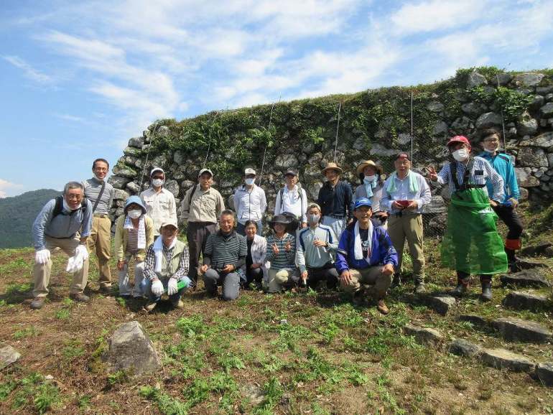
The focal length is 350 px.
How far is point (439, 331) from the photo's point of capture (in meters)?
4.43

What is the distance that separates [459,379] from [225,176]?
914cm

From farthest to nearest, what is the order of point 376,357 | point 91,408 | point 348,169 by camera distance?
point 348,169, point 376,357, point 91,408

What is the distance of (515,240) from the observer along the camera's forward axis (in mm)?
5605

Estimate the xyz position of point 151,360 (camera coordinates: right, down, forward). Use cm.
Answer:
(-131, 161, 370)

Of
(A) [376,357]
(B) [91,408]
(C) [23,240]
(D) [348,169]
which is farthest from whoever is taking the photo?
(C) [23,240]

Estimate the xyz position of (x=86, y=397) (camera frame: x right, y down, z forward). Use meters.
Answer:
(-1.78, 1.78, 3.30)

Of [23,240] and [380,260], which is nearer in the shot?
[380,260]

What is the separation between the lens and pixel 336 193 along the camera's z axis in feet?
21.4

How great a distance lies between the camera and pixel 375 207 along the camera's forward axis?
6.30m

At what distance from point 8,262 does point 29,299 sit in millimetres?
4542

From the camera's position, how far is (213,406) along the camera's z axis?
10.5 feet

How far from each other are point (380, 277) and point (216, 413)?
9.80 feet

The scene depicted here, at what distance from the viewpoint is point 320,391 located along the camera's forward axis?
332cm

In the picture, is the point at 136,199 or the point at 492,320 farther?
the point at 136,199

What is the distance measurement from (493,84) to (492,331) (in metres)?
7.17

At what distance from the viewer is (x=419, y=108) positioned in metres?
9.64

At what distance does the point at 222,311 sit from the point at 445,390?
10.4 ft

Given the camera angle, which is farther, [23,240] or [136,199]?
[23,240]

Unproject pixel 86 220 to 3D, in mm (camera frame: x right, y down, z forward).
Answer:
(-3007, 210, 5559)

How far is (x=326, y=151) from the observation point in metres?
10.5

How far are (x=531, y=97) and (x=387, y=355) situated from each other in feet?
26.1

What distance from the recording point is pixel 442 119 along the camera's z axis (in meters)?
9.40
